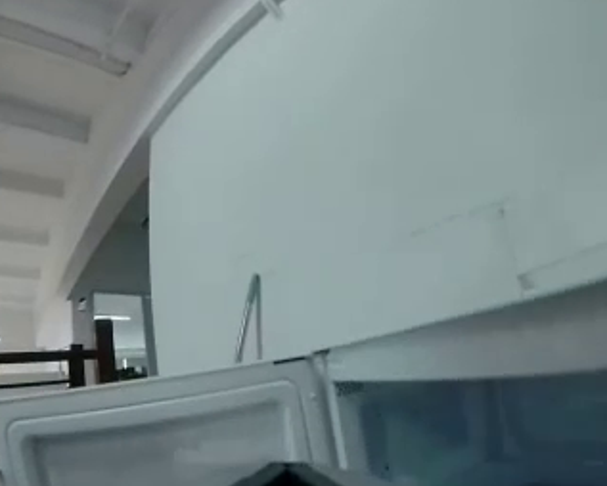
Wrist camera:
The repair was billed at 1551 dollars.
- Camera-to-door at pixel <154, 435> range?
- 20 centimetres
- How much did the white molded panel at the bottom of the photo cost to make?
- Can't tell from the photo.
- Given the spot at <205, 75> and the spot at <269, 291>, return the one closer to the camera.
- The spot at <269, 291>
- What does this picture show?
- It shows a tilted indoor view of a large pale wall under a white ceiling with beams, with a white molded panel and a dark bluish area in the foreground.
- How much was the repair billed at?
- The repair was billed at 1551 dollars.
